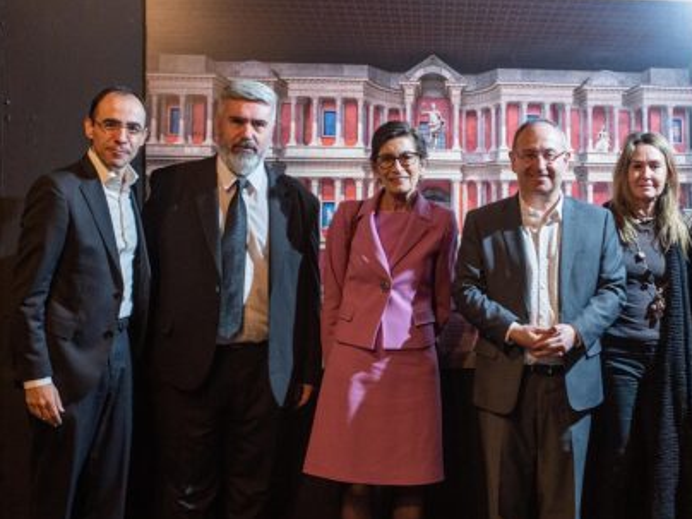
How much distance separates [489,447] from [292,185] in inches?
51.3

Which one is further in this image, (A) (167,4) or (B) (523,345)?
(A) (167,4)

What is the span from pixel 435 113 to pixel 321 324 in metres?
1.07

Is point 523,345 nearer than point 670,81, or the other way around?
point 523,345

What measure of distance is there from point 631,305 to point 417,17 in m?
1.58

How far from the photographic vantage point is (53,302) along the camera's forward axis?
3.29 metres

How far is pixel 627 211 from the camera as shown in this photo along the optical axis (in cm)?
340

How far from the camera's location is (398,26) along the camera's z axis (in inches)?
152

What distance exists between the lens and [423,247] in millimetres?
3393

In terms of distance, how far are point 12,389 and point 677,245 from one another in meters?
2.80

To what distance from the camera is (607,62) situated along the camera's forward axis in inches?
152

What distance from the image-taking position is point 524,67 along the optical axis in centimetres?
386

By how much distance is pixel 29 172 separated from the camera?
3.87 metres

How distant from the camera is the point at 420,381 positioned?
11.0 feet

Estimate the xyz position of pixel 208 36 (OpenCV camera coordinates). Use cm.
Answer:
(-58, -95, 385)

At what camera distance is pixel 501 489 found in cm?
325

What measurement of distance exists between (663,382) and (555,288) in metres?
0.60

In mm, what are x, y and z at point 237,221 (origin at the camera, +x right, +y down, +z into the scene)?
(-412, -146, 3479)

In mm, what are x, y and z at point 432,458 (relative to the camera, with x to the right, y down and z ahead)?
(333, 762, 3338)

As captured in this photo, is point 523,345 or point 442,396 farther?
point 442,396

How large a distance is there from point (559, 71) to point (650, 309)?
121 cm
